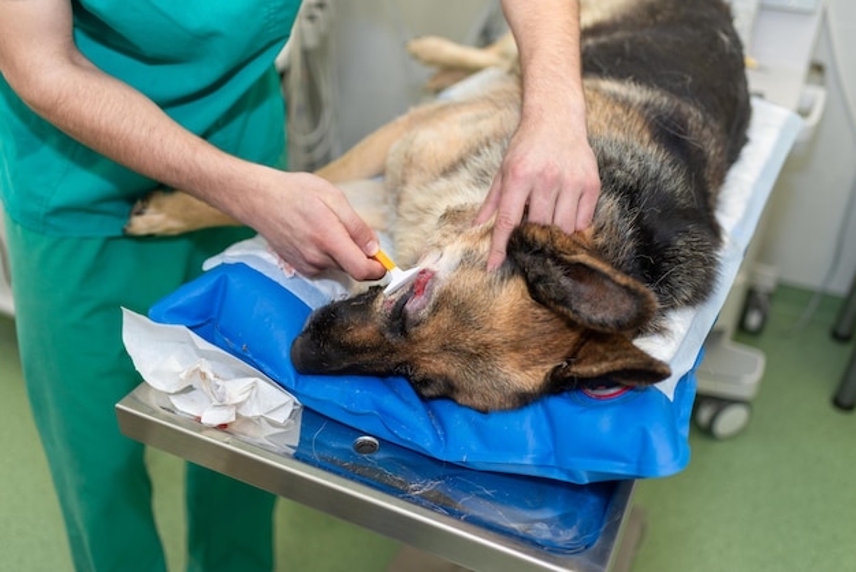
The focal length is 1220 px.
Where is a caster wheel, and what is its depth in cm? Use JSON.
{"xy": [722, 416], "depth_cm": 193.2}
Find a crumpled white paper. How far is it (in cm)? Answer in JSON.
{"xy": [203, 375], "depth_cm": 102.9}
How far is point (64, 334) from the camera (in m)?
1.264
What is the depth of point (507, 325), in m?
1.080
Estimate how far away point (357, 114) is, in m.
2.474
